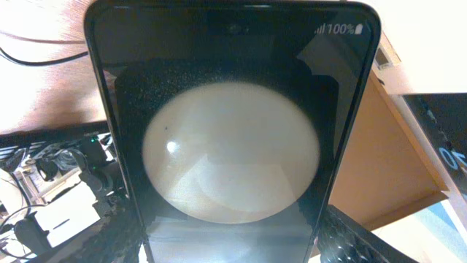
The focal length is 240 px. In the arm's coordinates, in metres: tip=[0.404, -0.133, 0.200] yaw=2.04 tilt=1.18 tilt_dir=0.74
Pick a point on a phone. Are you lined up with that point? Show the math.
Phone: pixel (232, 77)
Going straight down, the gripper lands at: (231, 215)
Offset right in the image: about 0.027 m
Offset up in the image: about 0.030 m
Image right, in the arm's axes = (cos(yaw), sin(yaw)) = (cos(2.04), sin(2.04)) = (-0.452, 0.892)
Image up, in the arm's axes = (-sin(yaw), cos(yaw)) = (-0.892, -0.452)
Move = offset right * image right + offset up * image up = 0.027 * (-0.452, 0.892) + 0.030 * (-0.892, -0.452) = (-0.039, 0.011) m
New position = tip + move = (0.404, -0.133) + (-0.039, 0.011) = (0.365, -0.122) m
Length of the move = sqrt((-0.039)^2 + 0.011^2) = 0.041 m
Lined up (within 0.02 m)? 0.041 >= 0.02, so no
